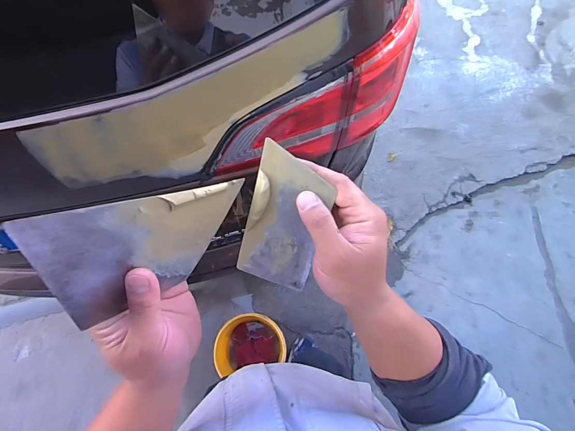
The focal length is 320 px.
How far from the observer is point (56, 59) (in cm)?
114.5

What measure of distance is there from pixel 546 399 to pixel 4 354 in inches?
90.24

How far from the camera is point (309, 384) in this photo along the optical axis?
402 mm

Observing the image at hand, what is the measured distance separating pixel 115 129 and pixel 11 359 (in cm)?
156.4

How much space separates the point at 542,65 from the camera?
191.8cm

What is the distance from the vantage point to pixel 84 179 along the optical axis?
487mm

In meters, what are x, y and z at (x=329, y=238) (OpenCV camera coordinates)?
(0.034, 0.019, 0.259)

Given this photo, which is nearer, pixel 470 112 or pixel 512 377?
pixel 512 377

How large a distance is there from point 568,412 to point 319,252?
1.653m

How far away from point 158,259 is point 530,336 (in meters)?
1.690

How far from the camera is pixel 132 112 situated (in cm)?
40.3

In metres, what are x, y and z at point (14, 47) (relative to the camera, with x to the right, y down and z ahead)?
(-0.896, -0.549, 1.040)

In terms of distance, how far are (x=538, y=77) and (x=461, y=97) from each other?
0.511 metres

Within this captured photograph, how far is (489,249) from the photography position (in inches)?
59.79

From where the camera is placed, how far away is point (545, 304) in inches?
56.00

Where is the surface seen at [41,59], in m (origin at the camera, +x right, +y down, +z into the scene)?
(-0.862, -0.546, 1.113)

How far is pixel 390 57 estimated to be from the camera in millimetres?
511

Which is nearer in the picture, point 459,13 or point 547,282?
point 547,282

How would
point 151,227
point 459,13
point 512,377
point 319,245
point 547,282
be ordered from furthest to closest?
point 459,13
point 547,282
point 512,377
point 319,245
point 151,227

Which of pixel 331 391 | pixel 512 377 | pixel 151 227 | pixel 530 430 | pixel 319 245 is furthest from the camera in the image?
pixel 512 377

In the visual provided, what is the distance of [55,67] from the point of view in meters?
1.153

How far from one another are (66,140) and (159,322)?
31.3cm

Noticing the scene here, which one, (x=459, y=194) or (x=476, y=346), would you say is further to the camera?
(x=459, y=194)
